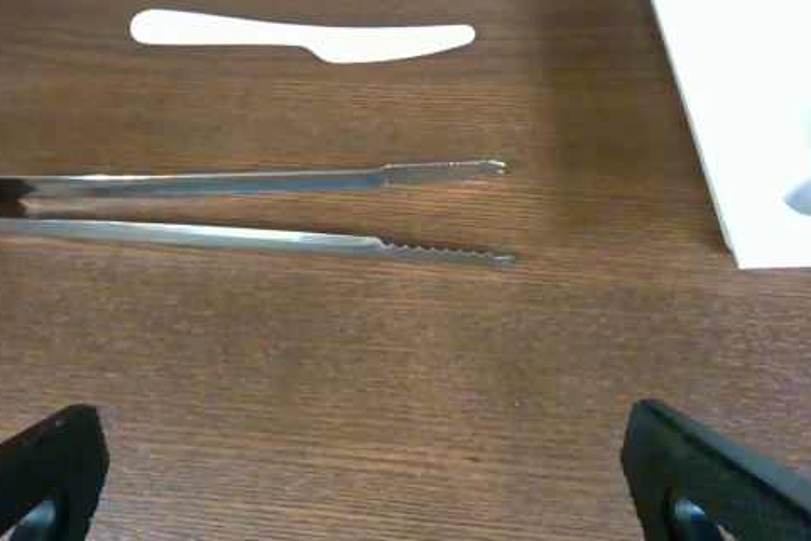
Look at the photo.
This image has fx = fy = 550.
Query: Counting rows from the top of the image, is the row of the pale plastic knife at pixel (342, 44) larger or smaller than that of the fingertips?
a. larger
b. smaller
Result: b. smaller
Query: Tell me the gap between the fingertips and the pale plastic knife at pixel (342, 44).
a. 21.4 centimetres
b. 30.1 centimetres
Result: a. 21.4 centimetres
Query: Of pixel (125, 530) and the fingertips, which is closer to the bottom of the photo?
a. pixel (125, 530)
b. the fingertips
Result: a. pixel (125, 530)
